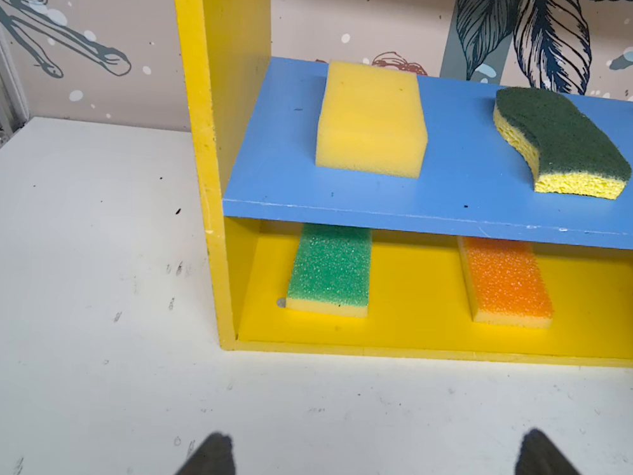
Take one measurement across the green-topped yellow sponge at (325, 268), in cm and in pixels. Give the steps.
Real size ≈ 6.6 cm
Opposite edges: (293, 265), (369, 273)
Size in pixels = sqrt((369 - 293)^2 + (273 - 265)^2) = 76 px
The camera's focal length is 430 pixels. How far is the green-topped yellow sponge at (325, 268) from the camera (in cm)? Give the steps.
Depth = focal length * real size / size in pixels = 430 * 6.6 / 76 = 37.3 cm
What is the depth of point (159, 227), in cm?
42.1
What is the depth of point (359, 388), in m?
0.328
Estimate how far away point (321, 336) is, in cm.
34.3
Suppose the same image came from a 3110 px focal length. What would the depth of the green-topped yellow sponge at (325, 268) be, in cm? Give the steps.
Depth = focal length * real size / size in pixels = 3110 * 6.6 / 76 = 270.1 cm
